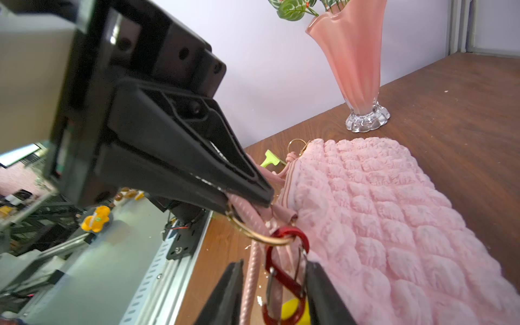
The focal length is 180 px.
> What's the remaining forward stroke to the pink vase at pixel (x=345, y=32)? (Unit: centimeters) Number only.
32.3
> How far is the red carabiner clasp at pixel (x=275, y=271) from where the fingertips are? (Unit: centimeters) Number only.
1.1
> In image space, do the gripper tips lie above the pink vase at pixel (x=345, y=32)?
no
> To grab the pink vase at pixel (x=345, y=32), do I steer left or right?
right
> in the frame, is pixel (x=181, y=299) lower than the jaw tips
yes
